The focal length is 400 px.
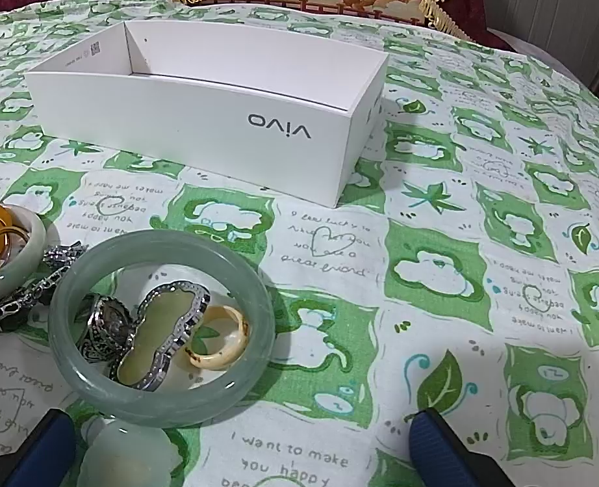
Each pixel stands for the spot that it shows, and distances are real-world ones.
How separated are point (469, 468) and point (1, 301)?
0.507 feet

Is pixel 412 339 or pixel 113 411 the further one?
pixel 412 339

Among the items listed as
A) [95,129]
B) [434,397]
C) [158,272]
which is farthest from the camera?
[95,129]

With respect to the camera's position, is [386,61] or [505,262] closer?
[505,262]

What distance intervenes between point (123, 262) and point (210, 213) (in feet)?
0.146

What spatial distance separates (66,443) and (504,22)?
86.4 centimetres

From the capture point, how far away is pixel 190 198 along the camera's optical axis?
0.168 m

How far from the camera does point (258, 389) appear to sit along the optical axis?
112 mm

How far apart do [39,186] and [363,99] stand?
159 millimetres

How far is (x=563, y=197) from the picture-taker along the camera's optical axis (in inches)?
8.18

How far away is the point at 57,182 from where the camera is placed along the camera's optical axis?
171 mm

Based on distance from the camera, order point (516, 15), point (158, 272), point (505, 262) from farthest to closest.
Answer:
point (516, 15) → point (505, 262) → point (158, 272)

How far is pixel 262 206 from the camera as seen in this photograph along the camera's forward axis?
6.68 inches

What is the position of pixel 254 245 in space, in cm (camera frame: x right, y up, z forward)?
(-1.7, -0.1, 15.3)

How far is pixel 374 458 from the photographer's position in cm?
10.0

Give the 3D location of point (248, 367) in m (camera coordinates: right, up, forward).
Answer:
(-0.014, -0.035, 0.108)

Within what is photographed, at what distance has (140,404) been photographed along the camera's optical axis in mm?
91

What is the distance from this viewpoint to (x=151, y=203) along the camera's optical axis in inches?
6.44

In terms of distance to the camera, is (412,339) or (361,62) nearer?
(412,339)

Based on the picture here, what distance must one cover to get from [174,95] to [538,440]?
19.4cm

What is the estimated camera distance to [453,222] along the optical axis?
0.575 ft

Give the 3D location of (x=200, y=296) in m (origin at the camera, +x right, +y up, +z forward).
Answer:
(-0.031, -0.016, 0.122)

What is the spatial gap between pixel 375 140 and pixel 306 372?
14.6 centimetres
